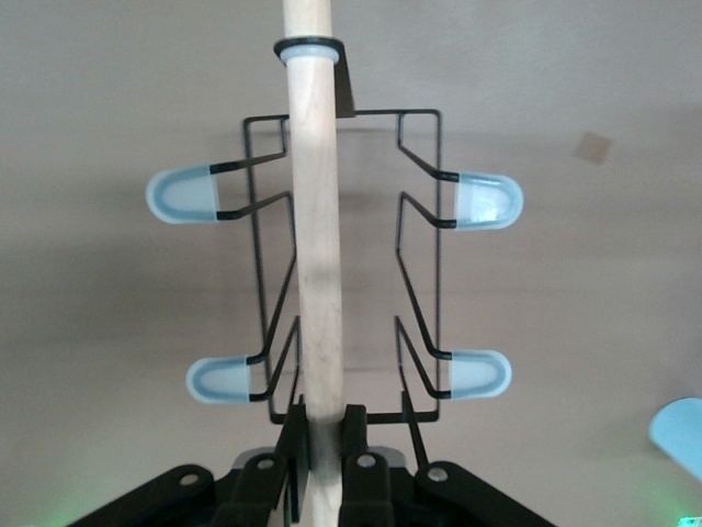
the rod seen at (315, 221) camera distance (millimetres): 125
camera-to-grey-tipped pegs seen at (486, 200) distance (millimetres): 151
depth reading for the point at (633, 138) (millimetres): 387
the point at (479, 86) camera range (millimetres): 363
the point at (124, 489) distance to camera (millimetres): 489
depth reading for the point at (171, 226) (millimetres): 388
